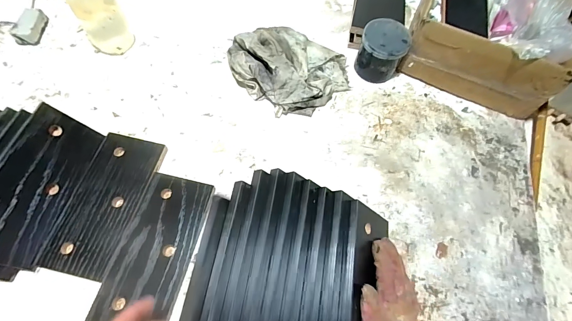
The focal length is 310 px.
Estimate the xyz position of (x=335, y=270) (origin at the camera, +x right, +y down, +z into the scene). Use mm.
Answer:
(58, 128, 356)

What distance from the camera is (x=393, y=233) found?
18.01 inches

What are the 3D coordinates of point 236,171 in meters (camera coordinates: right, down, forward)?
(-0.078, 0.017, 0.483)

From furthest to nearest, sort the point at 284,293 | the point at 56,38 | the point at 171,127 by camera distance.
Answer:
1. the point at 56,38
2. the point at 171,127
3. the point at 284,293

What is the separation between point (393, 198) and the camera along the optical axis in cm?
47.9

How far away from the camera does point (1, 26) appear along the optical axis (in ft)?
1.910

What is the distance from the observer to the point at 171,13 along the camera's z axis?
641 millimetres

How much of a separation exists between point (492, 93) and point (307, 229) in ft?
1.422

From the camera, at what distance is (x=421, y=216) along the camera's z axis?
0.469 meters

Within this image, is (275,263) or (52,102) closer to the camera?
(275,263)

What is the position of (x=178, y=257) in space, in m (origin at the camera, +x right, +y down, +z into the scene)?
(-0.143, 0.129, 0.407)

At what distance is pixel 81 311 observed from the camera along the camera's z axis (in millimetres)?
382

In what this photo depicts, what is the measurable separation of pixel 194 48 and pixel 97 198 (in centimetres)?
32.5

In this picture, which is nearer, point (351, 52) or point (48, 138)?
point (48, 138)

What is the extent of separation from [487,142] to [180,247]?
21.25 inches

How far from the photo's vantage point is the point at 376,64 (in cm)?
54.8

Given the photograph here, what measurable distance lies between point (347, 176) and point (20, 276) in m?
0.475

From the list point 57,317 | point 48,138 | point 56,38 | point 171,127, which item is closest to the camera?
point 57,317

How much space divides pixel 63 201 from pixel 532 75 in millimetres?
734

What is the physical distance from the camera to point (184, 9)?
0.658 m

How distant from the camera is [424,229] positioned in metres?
0.459

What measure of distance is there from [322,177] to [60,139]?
38.9 centimetres
